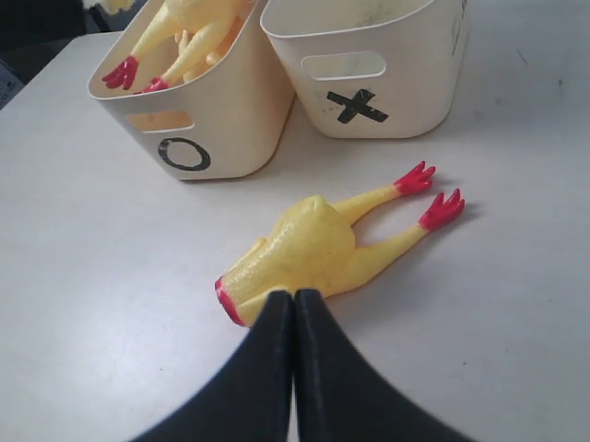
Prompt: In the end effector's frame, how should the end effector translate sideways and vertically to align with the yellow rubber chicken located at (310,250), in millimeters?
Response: Right: 16 millimetres, then down: 93 millimetres

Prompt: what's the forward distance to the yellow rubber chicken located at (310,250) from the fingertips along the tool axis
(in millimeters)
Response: 227 millimetres

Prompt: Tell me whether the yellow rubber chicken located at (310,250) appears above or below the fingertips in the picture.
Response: Above

